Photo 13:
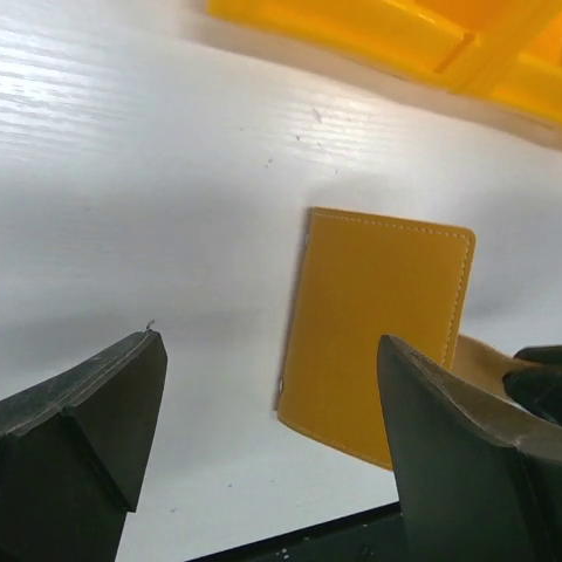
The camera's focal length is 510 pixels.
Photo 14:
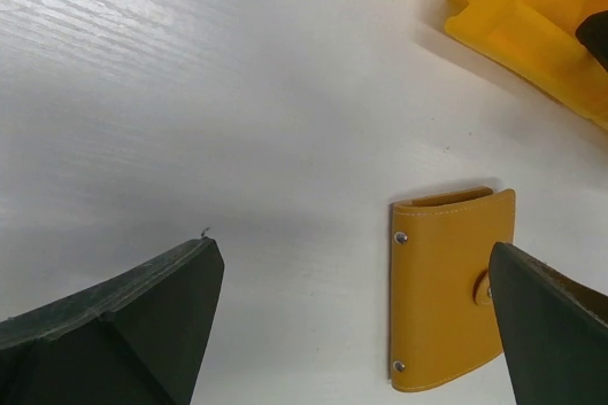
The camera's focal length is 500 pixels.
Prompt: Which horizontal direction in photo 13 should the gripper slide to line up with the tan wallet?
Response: Right

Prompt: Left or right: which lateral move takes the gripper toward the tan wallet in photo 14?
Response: Right

